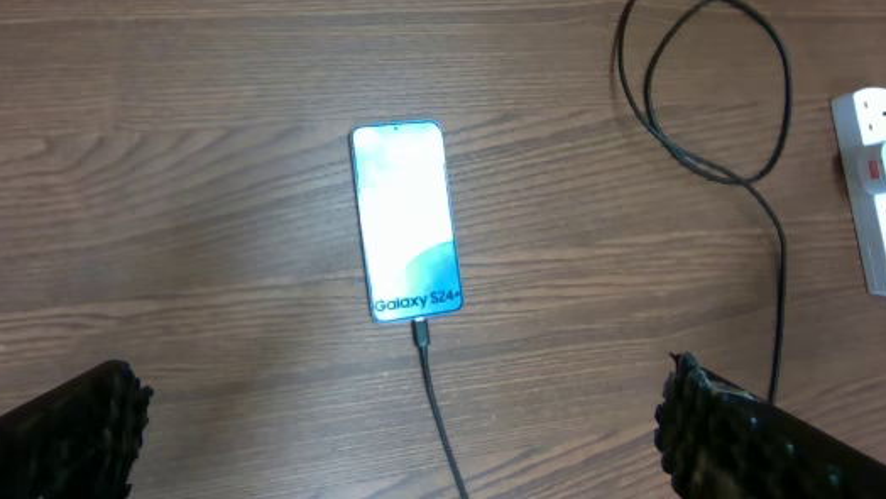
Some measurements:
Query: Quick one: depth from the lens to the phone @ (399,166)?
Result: 446 mm
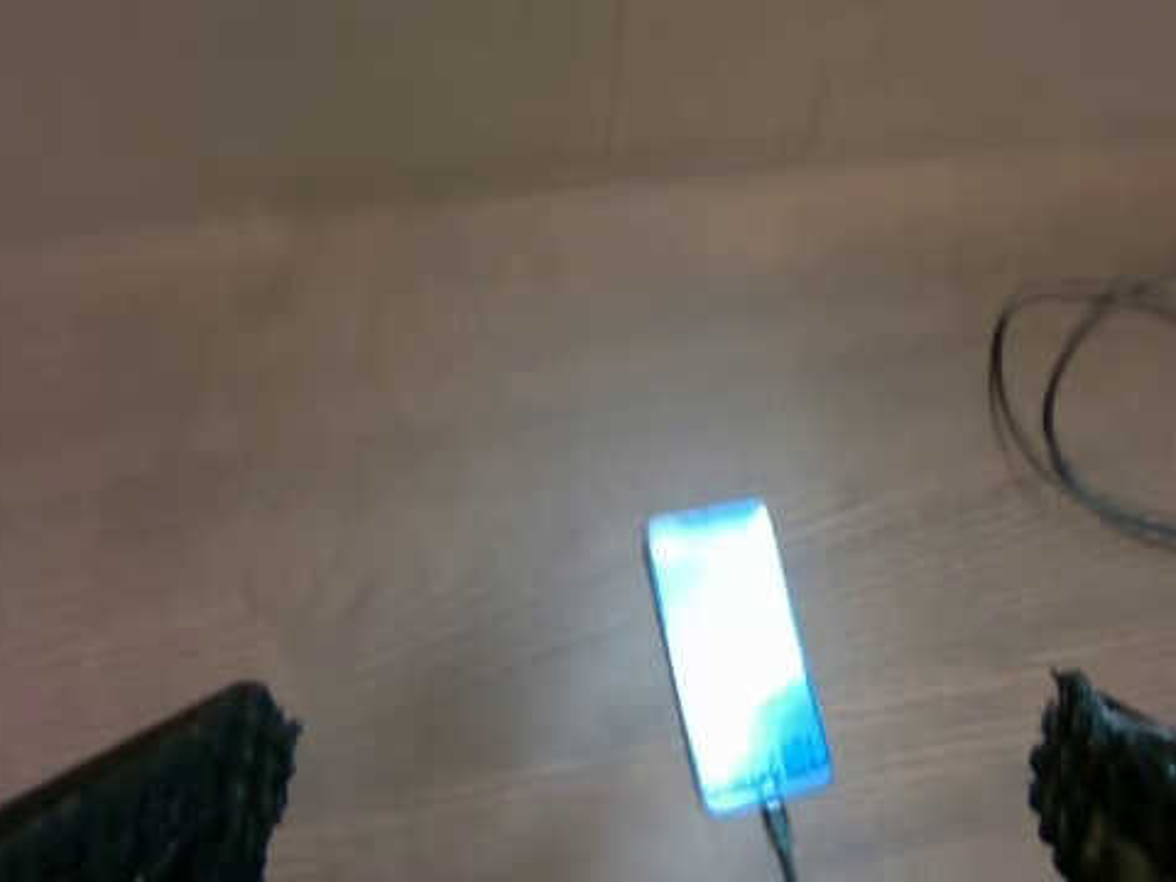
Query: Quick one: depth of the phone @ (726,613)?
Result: 461 mm
